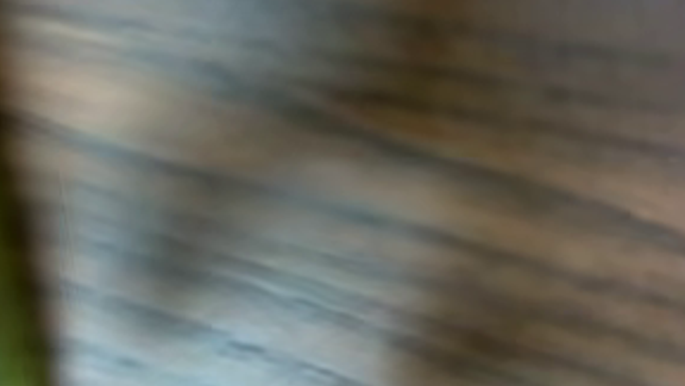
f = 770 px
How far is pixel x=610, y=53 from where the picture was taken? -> approx. 4 inches
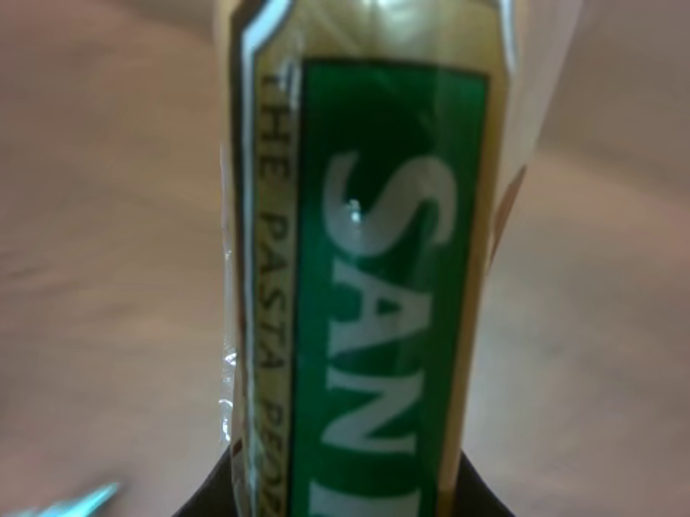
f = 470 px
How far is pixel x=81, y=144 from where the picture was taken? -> approx. 15 inches
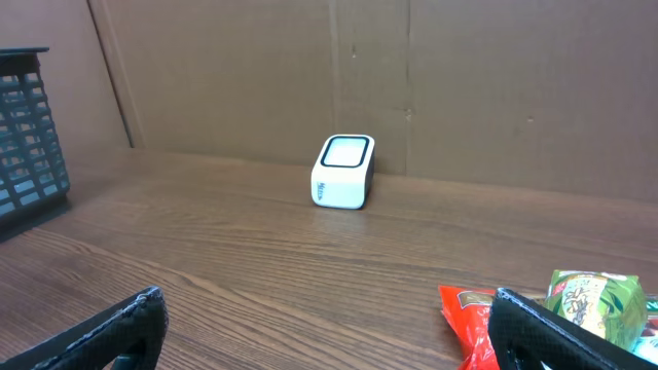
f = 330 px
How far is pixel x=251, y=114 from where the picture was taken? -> approx. 30 inches
